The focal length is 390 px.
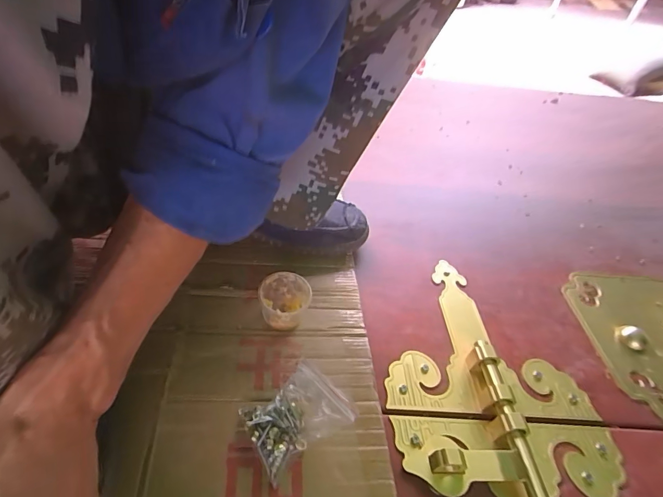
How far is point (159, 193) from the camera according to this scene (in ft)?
0.736

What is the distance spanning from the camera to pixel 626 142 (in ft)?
2.438

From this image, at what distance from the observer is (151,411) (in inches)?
13.05

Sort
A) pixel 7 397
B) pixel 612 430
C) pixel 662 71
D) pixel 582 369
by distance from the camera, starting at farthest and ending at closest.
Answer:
pixel 662 71 → pixel 582 369 → pixel 612 430 → pixel 7 397

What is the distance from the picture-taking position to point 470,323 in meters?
0.467

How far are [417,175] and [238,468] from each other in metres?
0.509

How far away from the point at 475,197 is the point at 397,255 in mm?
200

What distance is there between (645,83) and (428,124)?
141.8cm

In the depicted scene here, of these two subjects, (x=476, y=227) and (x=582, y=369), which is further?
(x=476, y=227)

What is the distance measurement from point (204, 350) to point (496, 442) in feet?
0.915

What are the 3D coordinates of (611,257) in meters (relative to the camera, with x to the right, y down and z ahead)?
(0.375, 0.011, 0.573)

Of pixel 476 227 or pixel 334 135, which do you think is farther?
pixel 476 227

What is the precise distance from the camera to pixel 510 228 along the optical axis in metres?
0.607

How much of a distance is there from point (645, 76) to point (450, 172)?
61.58 inches

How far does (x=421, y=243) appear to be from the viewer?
0.551 meters

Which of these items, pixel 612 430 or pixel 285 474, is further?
pixel 612 430

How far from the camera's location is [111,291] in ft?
0.691

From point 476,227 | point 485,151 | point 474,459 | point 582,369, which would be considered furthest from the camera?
point 485,151

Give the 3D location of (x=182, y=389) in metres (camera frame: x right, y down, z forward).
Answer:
(-0.136, 0.128, 0.349)

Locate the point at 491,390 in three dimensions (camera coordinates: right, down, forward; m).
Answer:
(0.150, 0.134, 0.396)

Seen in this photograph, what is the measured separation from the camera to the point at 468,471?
0.342 m

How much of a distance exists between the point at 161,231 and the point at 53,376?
0.306ft

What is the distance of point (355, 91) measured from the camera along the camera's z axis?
33.9 centimetres
